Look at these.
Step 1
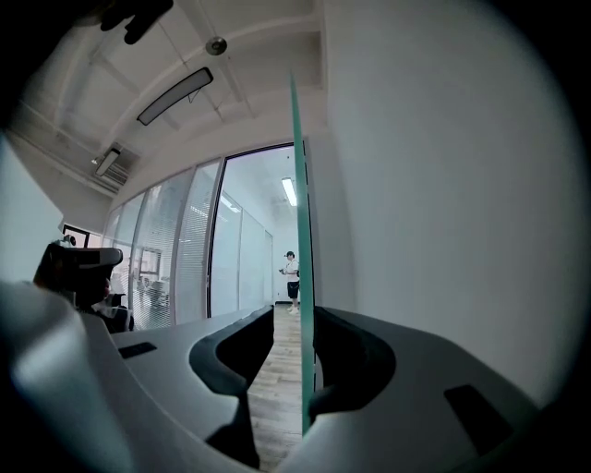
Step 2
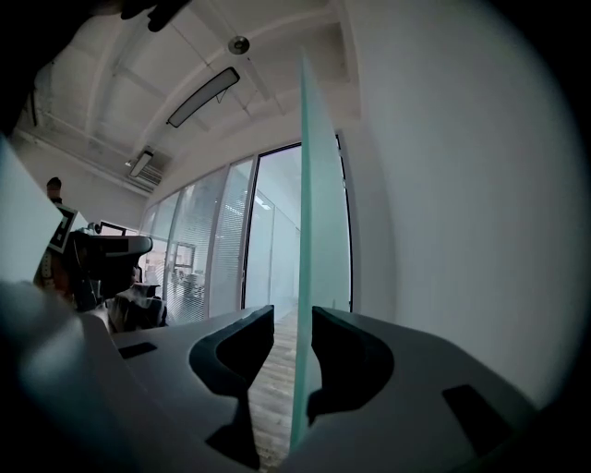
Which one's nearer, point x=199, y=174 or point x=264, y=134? Point x=264, y=134 is closer.
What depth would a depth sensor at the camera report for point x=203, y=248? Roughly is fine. Point x=203, y=248 sits about 144 centimetres away.
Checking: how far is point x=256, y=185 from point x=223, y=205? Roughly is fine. Roughly 44 centimetres in a straight line.
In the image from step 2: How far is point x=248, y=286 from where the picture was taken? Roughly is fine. About 122 centimetres from the camera.
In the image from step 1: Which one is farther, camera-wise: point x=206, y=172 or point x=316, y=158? That would be point x=206, y=172.
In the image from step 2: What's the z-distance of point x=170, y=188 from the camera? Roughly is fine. Maybe 221 centimetres.
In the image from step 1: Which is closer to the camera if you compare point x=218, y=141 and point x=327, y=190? Point x=327, y=190, by the look of it.
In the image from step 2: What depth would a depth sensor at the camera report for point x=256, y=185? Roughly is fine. It's about 138 centimetres away.
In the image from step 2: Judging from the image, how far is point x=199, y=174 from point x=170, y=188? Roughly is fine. Close to 111 centimetres.
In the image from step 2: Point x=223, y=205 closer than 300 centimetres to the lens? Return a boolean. True
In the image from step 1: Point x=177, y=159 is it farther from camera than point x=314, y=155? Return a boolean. True
